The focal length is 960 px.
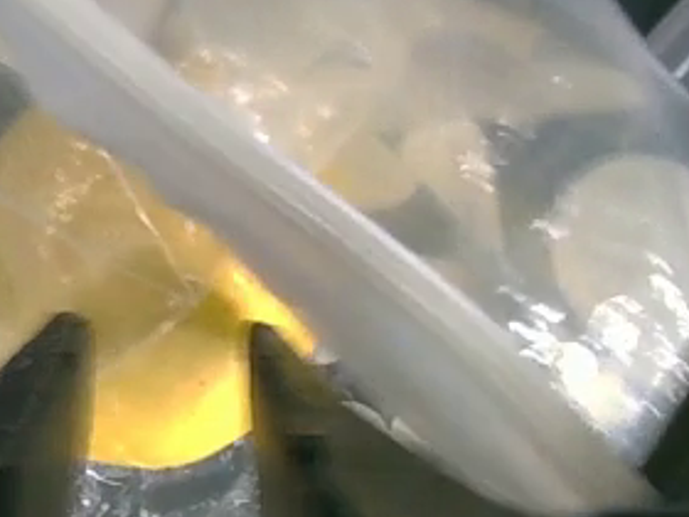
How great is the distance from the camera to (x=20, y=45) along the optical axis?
18.2 cm

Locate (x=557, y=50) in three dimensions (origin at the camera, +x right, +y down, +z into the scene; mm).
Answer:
(60, -60, 289)

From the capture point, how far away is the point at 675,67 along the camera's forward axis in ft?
1.048

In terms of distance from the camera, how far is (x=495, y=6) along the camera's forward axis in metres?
0.268

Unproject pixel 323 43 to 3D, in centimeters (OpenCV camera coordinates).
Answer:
(-0.6, -5.3, 23.7)

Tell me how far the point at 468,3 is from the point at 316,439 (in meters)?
0.190

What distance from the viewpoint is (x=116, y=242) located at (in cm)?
15.9

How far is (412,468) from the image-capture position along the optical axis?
0.301ft

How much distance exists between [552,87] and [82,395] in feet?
0.675

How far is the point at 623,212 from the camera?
12.17 inches

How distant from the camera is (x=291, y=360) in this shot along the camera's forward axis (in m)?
0.124

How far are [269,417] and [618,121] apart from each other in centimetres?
22.9

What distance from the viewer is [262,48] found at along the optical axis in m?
0.226

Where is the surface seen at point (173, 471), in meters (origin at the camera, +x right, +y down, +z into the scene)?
(-0.046, 0.056, 0.253)

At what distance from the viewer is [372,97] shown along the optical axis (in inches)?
9.87
